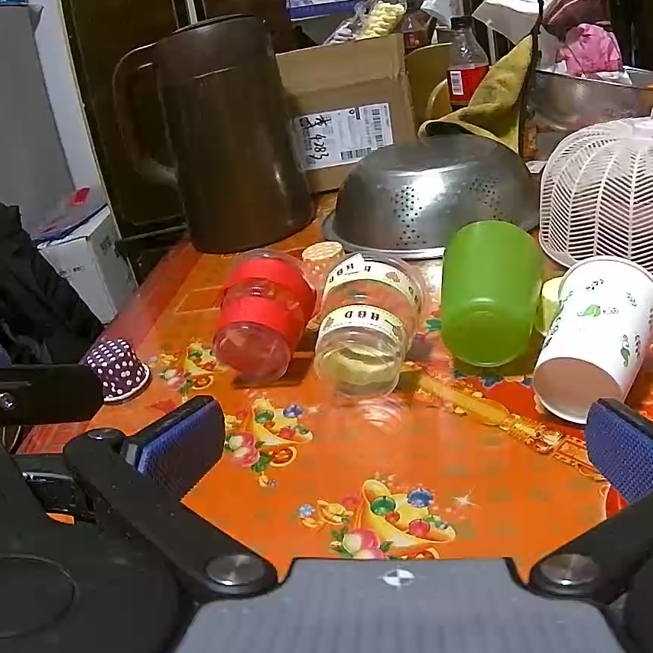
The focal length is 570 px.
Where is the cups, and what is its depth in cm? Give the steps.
Pixel: (490, 296)
Endpoints: (441, 295), (541, 300)
Size in the image = sqrt((541 - 441)^2 + (300 - 295)^2) = 100 px
Actual size ≈ 6.3 cm
Depth = focal length * actual size / size in the image = 570 * 6.3 / 100 = 35.9 cm
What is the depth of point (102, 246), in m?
1.20
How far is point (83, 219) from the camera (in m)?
1.25
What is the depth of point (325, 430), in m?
0.33
